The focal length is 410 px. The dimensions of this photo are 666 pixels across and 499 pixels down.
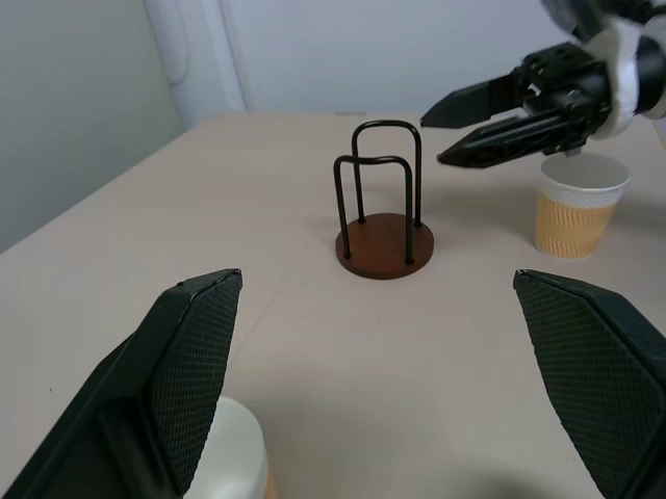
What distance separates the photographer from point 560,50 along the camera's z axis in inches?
10.27

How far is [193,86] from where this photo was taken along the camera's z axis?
96.3 centimetres

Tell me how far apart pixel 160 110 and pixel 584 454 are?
1.031 meters

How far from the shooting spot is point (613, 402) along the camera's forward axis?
0.067 meters

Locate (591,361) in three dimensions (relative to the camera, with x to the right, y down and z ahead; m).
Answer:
(0.046, 0.020, 0.073)

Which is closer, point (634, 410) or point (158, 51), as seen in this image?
point (634, 410)

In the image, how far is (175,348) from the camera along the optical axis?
0.066 meters

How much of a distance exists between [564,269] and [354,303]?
19.3 cm

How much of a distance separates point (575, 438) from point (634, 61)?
25.4 cm

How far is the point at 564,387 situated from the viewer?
8.1 cm

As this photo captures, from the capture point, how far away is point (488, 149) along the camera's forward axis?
0.249m

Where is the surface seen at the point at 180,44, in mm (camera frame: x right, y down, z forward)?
(-341, -464, 908)

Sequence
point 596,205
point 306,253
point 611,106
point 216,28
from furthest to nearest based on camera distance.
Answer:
point 216,28 → point 306,253 → point 596,205 → point 611,106

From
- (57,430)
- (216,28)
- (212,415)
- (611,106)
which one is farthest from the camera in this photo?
(216,28)

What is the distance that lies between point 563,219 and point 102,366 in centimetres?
38.3

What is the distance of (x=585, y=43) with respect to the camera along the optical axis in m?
0.249

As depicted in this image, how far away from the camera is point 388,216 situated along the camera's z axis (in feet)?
1.510

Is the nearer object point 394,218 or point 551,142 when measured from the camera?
point 551,142

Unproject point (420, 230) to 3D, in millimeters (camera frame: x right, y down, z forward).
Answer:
(92, -22, 432)

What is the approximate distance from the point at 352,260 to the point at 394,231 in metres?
0.062

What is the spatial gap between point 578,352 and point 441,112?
0.267 meters

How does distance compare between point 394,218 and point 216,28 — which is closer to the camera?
point 394,218

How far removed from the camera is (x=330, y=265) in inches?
16.52
